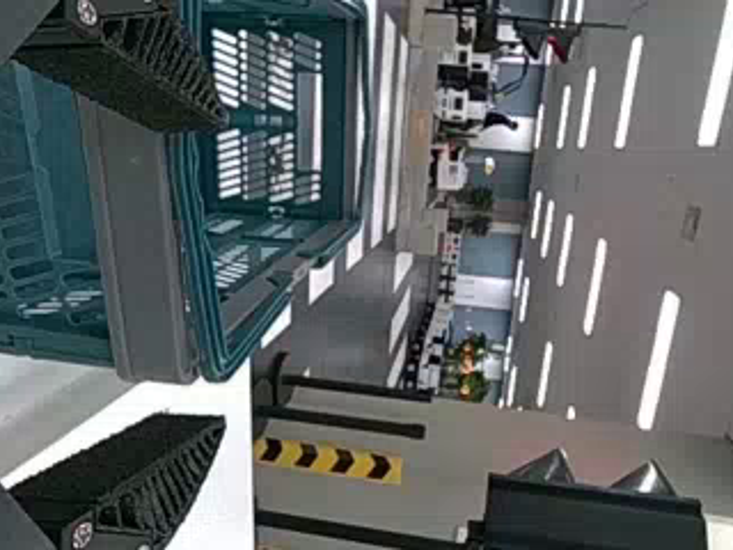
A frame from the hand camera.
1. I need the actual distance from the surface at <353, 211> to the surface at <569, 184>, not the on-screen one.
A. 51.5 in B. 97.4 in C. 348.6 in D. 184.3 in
C.
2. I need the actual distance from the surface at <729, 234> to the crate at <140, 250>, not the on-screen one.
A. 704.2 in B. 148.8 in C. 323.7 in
B.
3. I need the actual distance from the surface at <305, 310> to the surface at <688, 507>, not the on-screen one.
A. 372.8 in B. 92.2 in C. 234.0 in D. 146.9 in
B.
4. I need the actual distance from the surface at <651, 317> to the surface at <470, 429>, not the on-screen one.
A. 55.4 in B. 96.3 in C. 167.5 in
B.
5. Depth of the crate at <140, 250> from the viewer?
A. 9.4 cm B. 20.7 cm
B.
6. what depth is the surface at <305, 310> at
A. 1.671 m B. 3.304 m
B.
